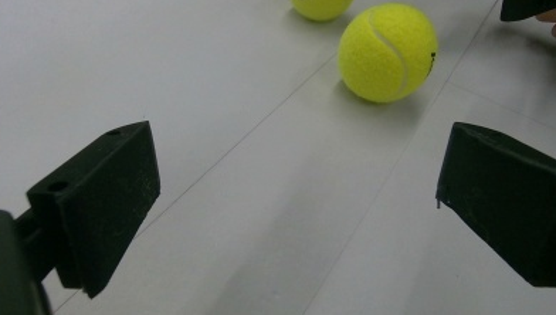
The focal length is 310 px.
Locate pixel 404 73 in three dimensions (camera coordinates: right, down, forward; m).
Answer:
(0.081, -0.054, 0.196)

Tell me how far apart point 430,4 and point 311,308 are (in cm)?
35.1

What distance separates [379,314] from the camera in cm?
14.4

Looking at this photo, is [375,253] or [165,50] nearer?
[375,253]

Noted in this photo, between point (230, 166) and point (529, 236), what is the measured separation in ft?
0.497

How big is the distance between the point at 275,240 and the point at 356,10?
0.269 metres

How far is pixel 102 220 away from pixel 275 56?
22.7cm

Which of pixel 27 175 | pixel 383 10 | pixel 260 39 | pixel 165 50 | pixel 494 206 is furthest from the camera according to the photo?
pixel 260 39

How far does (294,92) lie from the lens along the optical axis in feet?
0.783

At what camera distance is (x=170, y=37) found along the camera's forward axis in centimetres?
27.3

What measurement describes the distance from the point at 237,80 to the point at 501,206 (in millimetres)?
203

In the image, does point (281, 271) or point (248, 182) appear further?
point (248, 182)

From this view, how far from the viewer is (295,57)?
267 mm

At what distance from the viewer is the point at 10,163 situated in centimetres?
18.3

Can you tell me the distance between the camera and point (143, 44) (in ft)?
0.869

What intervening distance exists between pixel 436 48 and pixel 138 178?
0.202 metres

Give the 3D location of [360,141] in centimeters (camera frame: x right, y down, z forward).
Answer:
(5.7, -1.1, 21.3)

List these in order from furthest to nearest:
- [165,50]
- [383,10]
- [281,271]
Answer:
1. [165,50]
2. [383,10]
3. [281,271]

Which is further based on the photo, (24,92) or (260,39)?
(260,39)

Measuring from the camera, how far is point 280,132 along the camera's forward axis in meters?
0.213

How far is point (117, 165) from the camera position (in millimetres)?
73

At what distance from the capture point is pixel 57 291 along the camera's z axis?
140mm

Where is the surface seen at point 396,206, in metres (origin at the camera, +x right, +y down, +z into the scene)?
(0.071, 0.029, 0.182)
